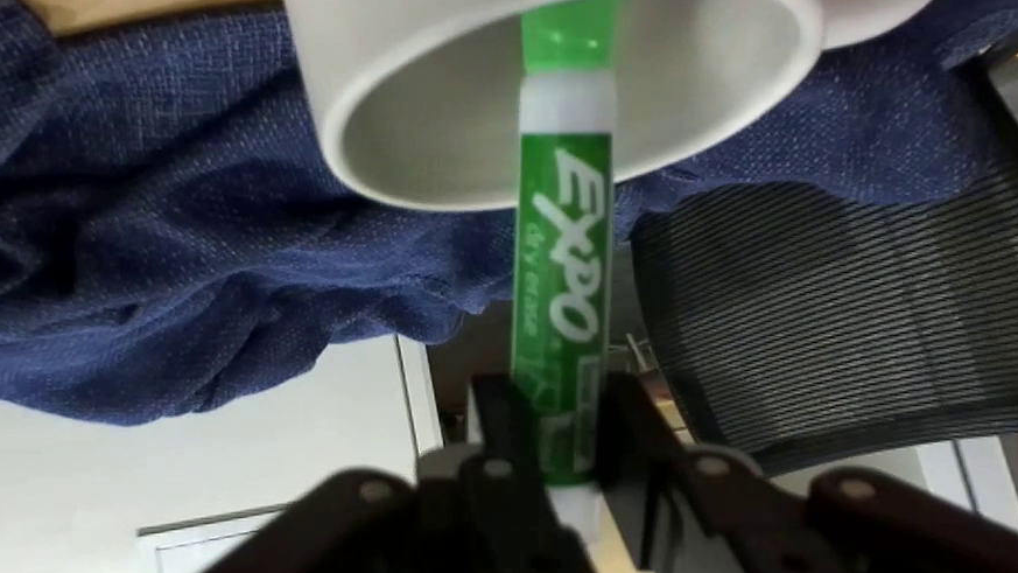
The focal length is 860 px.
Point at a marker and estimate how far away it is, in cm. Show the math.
Pixel: (566, 253)
Edges: (515, 237), (611, 241)
Size in the image = √((611 − 515)² + (241 − 237)²) = 96 px
Real size ≈ 1.7 cm
Depth = focal length × real size ÷ size in the image = 860 × 1.7 ÷ 96 = 15.2 cm
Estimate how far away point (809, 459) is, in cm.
93.8
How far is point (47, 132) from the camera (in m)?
0.318
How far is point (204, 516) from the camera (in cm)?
273.6
